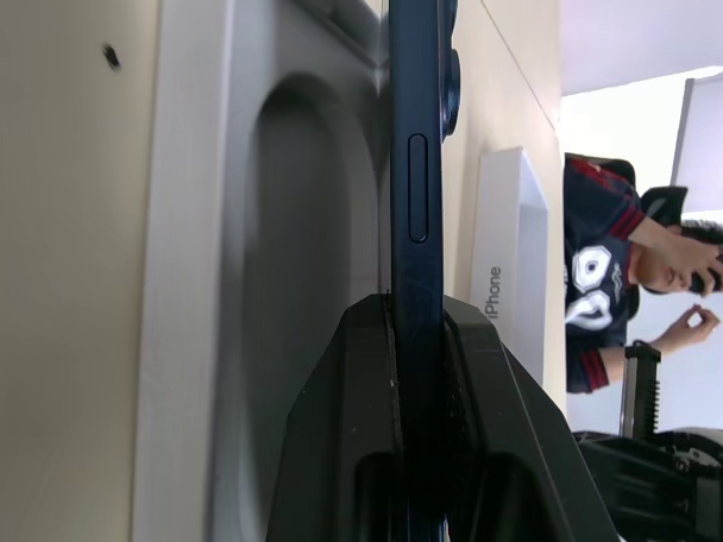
quick check: the surface at x=398, y=328 or the person near x=613, y=279 closer to cam? the surface at x=398, y=328
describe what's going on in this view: A black gripper is holding a dark blue phone edge-on over a light tabletop, with a grey tray-like container right beside it. A white iPhone box sits on the table on the other side. Someone in a dark jersey is in the background, and the whole view is rotated sideways.
what is the distance from camera to the surface at x=643, y=486 minus the distance to the surface at x=108, y=132 ~3.3 inches
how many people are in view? There's one person in view.
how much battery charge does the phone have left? Can't tell, the photo doesn't show the phone's charge level.
